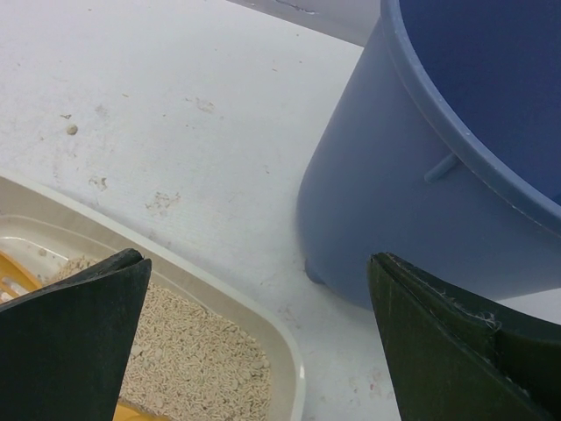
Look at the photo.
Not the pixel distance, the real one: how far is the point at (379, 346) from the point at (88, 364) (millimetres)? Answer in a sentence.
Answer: The estimated distance from the point at (88, 364) to the point at (379, 346) is 350 mm.
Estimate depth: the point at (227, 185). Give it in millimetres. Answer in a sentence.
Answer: The range from the camera to the point at (227, 185) is 434 mm.
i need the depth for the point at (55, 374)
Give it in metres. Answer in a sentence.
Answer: Seen from the camera, the point at (55, 374) lies at a depth of 0.082 m.
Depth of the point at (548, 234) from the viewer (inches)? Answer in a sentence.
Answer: From the viewpoint of this photo, the point at (548, 234) is 6.9 in away.
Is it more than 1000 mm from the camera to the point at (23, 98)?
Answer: Nope
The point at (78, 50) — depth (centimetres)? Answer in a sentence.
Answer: Relative to the camera, the point at (78, 50) sits at a depth of 46.2 cm.
